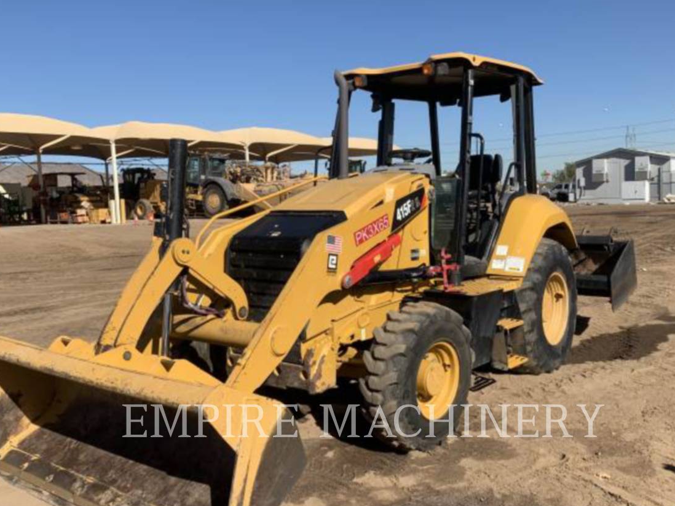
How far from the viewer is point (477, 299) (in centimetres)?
484

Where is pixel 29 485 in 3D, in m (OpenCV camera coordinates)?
(-1.73, 1.31, 3.83)

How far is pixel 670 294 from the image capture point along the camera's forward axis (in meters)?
9.47

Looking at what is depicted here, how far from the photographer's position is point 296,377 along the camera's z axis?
4.09 metres

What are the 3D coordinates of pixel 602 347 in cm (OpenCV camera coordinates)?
(270, 96, 684)

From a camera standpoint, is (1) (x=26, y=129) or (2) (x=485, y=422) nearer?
(2) (x=485, y=422)

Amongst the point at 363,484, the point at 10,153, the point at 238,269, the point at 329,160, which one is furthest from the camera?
the point at 10,153

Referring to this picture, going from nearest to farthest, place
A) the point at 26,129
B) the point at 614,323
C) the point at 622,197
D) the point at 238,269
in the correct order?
the point at 238,269 → the point at 614,323 → the point at 26,129 → the point at 622,197

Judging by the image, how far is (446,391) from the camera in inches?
178

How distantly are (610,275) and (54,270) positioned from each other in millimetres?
11507

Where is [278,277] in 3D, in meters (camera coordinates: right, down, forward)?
(-0.38, 0.16, 4.42)

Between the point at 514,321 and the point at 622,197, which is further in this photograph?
the point at 622,197

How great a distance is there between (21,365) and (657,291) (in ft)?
28.6

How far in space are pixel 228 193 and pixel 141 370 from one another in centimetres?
2205

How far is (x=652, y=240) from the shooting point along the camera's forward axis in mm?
17022

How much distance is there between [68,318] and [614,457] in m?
7.18

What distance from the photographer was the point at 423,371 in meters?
4.28

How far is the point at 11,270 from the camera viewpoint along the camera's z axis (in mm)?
14444

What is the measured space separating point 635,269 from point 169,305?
560 cm

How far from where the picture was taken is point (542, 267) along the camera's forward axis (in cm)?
578

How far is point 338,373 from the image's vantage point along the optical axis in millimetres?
4669

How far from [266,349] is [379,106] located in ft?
9.94

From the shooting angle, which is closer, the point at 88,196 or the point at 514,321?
the point at 514,321
